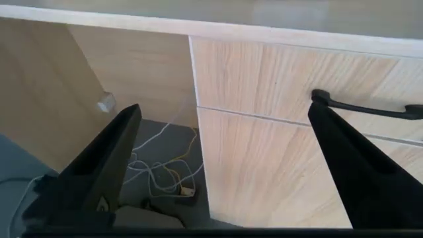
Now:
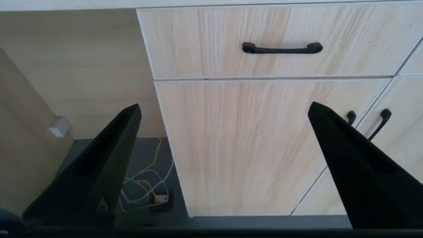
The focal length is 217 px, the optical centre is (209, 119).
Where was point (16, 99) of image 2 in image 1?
[74, 73]
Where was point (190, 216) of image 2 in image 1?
[211, 217]
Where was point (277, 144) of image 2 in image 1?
[324, 186]
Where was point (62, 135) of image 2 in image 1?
[107, 110]
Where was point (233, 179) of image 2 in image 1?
[264, 202]
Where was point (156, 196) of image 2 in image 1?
[183, 189]
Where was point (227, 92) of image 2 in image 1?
[278, 132]
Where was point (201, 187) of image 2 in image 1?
[228, 200]
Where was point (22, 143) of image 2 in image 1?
[74, 114]
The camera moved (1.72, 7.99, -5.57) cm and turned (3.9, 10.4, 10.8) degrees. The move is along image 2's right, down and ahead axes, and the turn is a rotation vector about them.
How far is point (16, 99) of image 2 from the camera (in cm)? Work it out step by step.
Same point in image 1: (74, 73)
Lens distortion: small
Without the rotation = (74, 73) rotated by (-3.9, -10.4, -10.8) degrees = (7, 116)
Shift in y = 116 - 99 = 17 px
Pixels from centre = 116 - 119 = -3 px
Depth = (focal length * move down - pixels from centre * move ahead) / shift = (217 * 7.99 - (-3) * (-5.57)) / 17 = (1733.83 - 16.71) / 17 = 1717.12 / 17 = 101.0 cm
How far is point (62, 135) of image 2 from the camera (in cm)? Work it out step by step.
Same point in image 1: (107, 110)
Lens distortion: small
Without the rotation = (107, 110) rotated by (-3.9, -10.4, -10.8) degrees = (55, 150)
Shift in y = 150 - 135 = 15 px
Pixels from centre = 150 - 119 = 31 px
Depth = (focal length * move down - pixels from centre * move ahead) / shift = (217 * 7.99 - 31 * (-5.57)) / 15 = (1733.83 - (-172.67)) / 15 = 1906.5 / 15 = 127.1 cm
